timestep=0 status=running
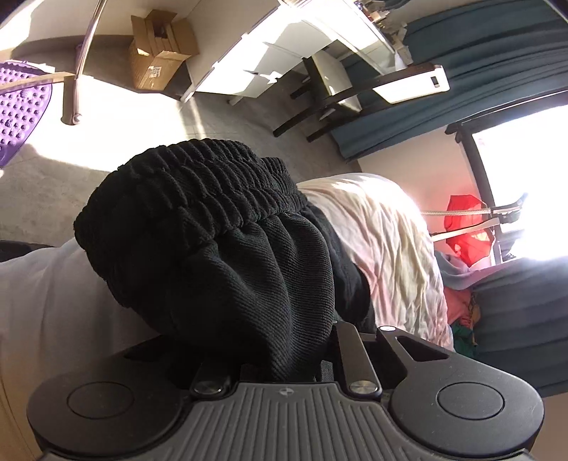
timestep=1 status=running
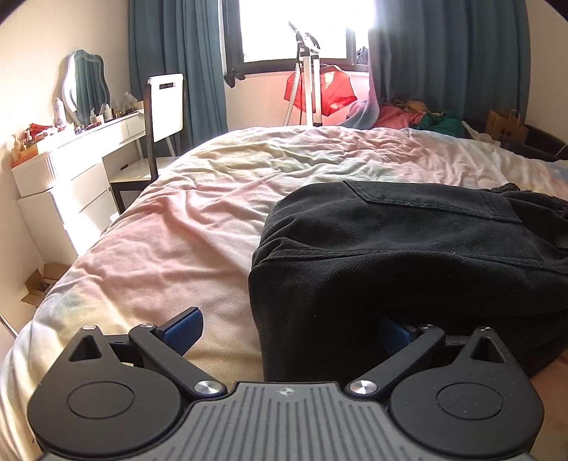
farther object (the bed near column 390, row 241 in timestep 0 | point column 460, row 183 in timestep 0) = Point column 460, row 183 in timestep 0
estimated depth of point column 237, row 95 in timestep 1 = 64 inches
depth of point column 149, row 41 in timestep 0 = 27 inches
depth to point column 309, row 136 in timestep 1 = 27 inches
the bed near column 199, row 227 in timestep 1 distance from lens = 12 inches
